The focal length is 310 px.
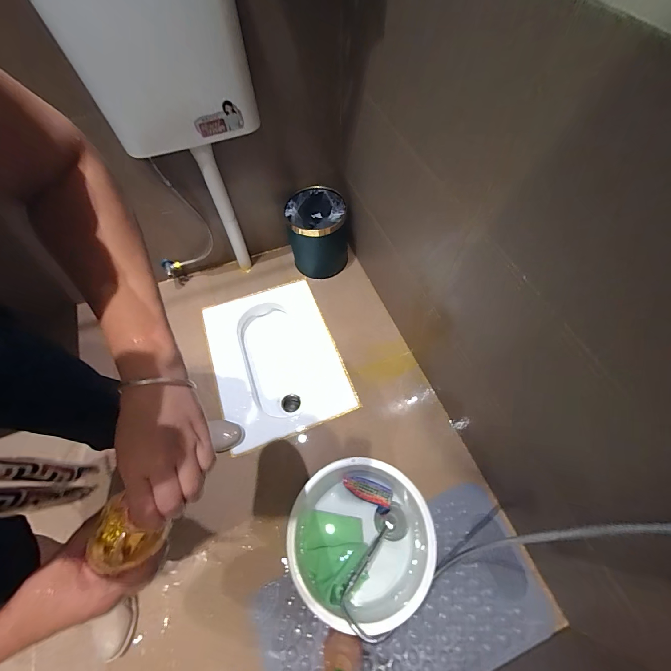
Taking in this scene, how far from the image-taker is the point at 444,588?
81.3 cm

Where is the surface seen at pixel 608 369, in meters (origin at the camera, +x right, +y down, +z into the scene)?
(0.555, 0.068, 0.632)

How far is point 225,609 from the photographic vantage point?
804 mm

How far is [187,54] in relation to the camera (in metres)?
0.677

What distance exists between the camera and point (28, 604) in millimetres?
281

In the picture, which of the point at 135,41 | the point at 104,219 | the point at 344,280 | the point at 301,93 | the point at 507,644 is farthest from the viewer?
the point at 344,280

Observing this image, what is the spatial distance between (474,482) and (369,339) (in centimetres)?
54.6

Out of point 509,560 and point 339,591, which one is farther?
point 509,560

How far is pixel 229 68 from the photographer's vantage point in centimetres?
73.5

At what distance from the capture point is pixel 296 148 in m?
1.136

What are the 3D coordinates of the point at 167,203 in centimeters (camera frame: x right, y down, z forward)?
(-54.1, -42.6, 102.0)

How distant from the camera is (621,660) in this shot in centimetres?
60.9

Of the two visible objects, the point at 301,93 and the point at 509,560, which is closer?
the point at 509,560

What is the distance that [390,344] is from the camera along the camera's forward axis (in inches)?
43.96

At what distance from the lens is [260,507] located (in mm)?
920

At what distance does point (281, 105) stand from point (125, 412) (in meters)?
1.112

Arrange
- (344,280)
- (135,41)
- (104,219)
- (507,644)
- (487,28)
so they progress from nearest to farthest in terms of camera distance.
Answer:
(104,219) → (487,28) → (135,41) → (507,644) → (344,280)

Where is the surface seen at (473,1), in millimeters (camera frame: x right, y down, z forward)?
(223, -542, 507)

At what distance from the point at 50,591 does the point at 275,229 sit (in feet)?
4.015

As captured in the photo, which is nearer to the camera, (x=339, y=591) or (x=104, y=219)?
(x=104, y=219)

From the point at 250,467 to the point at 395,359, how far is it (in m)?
0.584

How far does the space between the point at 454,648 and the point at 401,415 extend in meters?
0.566

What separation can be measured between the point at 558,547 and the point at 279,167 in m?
1.389
